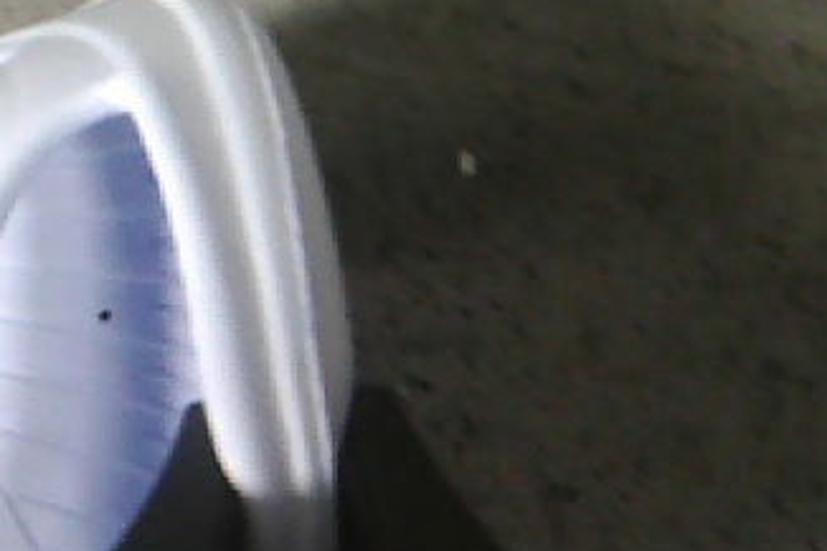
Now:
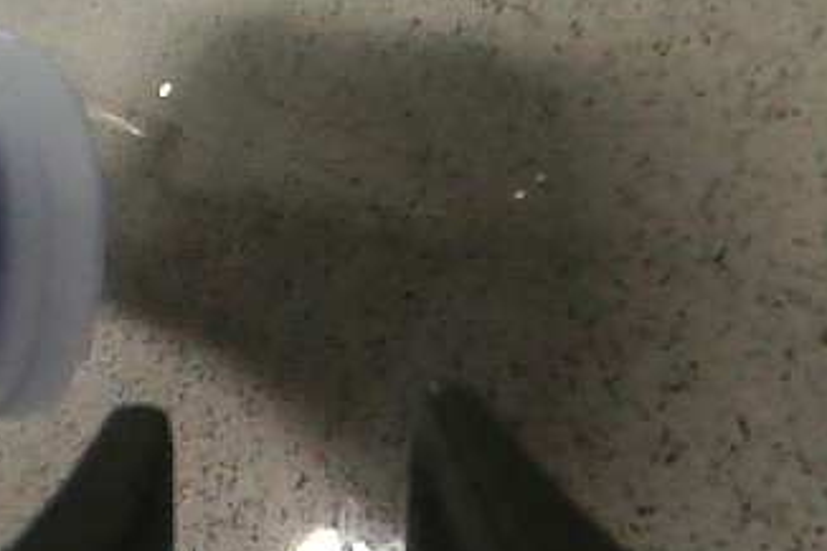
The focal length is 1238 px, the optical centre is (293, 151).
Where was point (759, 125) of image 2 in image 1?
out of view
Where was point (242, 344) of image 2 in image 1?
out of view
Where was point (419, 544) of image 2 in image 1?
on the gripper
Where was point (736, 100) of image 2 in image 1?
out of view
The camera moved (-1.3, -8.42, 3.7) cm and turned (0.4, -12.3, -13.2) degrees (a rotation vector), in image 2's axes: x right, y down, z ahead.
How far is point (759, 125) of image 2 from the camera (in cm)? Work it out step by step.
Same point in image 1: out of view, so can't triangulate
Depth: about 23.5 cm
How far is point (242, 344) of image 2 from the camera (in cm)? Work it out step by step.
Same point in image 1: out of view, so can't triangulate
Depth: about 36.0 cm
